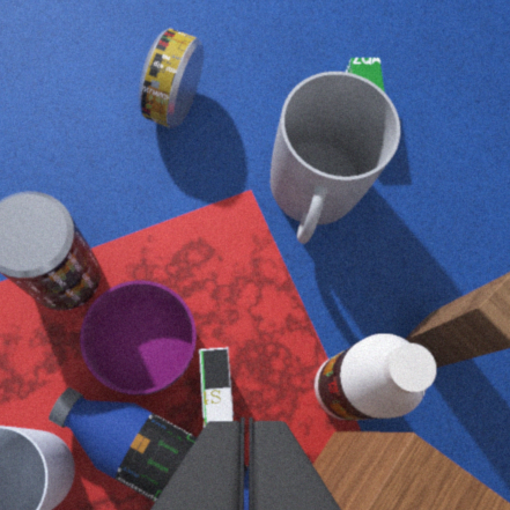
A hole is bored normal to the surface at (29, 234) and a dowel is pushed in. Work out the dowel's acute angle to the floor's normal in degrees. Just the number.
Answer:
0
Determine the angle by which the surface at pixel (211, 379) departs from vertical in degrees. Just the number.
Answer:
90
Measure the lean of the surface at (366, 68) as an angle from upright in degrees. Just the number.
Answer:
90
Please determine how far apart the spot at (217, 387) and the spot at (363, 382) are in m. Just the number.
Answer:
0.108
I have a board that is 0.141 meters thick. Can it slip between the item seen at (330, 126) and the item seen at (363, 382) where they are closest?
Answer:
no
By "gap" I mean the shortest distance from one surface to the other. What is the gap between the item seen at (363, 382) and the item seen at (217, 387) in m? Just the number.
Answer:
0.080
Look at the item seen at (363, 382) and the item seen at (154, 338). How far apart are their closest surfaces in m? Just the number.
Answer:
0.112
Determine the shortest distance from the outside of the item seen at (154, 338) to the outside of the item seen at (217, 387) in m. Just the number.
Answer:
0.007
